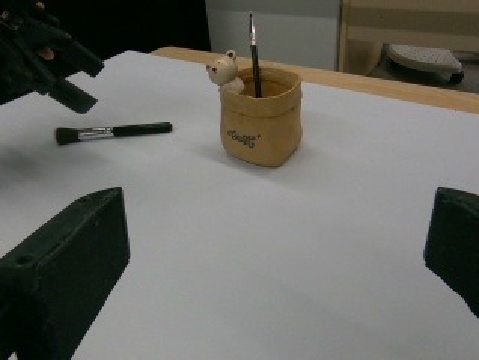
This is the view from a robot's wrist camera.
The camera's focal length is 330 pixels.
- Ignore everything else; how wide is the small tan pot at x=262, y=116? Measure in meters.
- 0.075 meters
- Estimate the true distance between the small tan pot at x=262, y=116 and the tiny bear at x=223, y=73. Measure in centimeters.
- 5.2 centimeters
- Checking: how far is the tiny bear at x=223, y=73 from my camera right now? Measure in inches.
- 11.4 inches
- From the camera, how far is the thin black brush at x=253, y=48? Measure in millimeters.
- 330 millimeters
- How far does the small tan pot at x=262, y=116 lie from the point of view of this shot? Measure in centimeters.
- 29.1 centimeters
